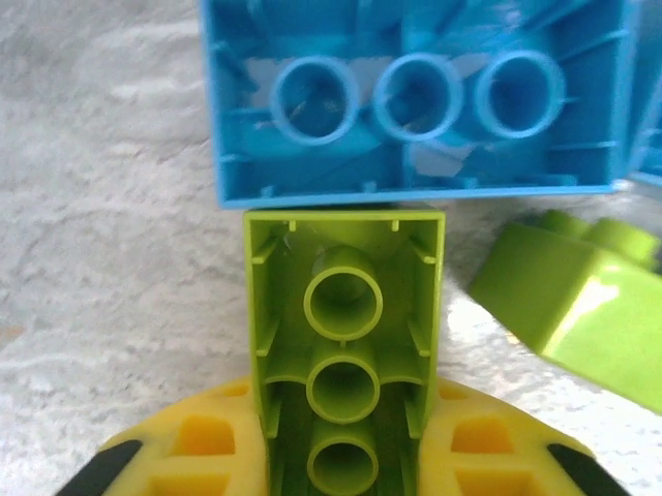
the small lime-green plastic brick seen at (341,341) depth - 7.3 cm
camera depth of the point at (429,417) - 7.0 cm
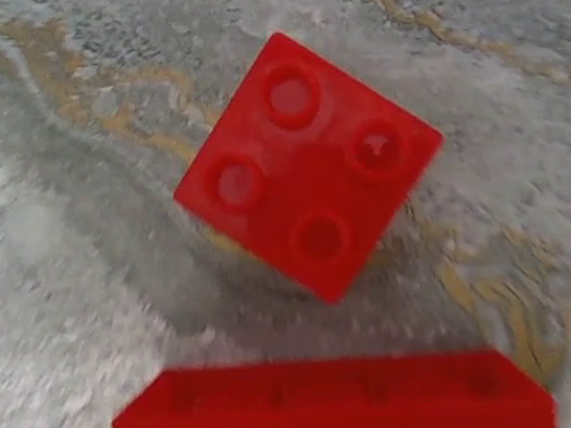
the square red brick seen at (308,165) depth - 10.5 cm
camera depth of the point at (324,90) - 10.5 cm
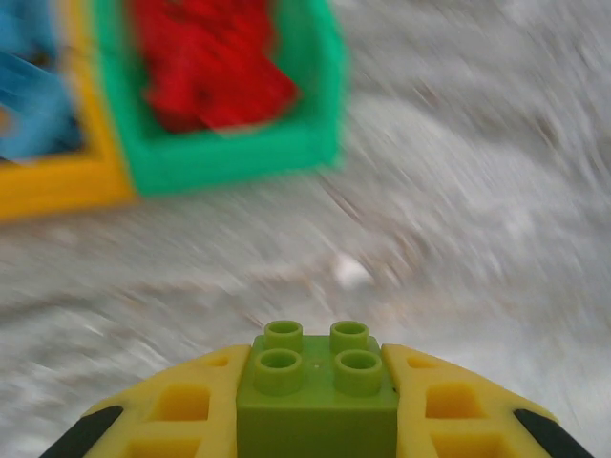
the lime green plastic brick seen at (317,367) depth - 8.0 cm
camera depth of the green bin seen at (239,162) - 21.4 cm
